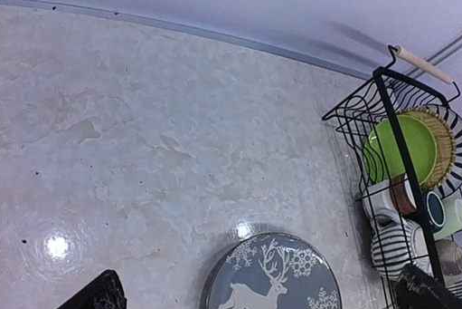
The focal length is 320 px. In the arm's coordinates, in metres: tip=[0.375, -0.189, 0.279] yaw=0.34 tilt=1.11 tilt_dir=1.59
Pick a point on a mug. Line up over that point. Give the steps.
Mug: at (400, 246)
Where the gripper would land: (120, 296)
Offset right in the image: about 0.376 m
Offset up in the image: about 0.072 m
Image right, in the arm's axes = (cos(yaw), sin(yaw)) = (cos(0.34), sin(0.34)) = (0.943, 0.333)
Image up, in the arm's axes = (-sin(yaw), cos(yaw)) = (-0.333, 0.943)
Move = offset right * image right + offset up * image up = 0.376 * (0.943, 0.333) + 0.072 * (-0.333, 0.943) = (0.331, 0.193) m
Target = tip + move = (0.375, -0.189) + (0.331, 0.193) = (0.706, 0.004) m
Distance to move = sqrt(0.331^2 + 0.193^2) = 0.383 m
Lined up already (within 0.02 m)? 0.383 >= 0.02, so no
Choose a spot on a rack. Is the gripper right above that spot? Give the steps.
Rack: at (383, 91)
Where the gripper would land: (120, 296)
Offset right in the image: about 0.311 m
Offset up in the image: about 0.295 m
Image right, in the arm's axes = (cos(yaw), sin(yaw)) = (cos(0.34), sin(0.34)) = (0.943, 0.333)
Image up, in the arm's axes = (-sin(yaw), cos(yaw)) = (-0.333, 0.943)
Move = offset right * image right + offset up * image up = 0.311 * (0.943, 0.333) + 0.295 * (-0.333, 0.943) = (0.195, 0.382) m
Target = tip + move = (0.375, -0.189) + (0.195, 0.382) = (0.570, 0.193) m
Distance to move = sqrt(0.195^2 + 0.382^2) = 0.429 m
Lined up (within 0.02 m)? 0.429 >= 0.02, so no
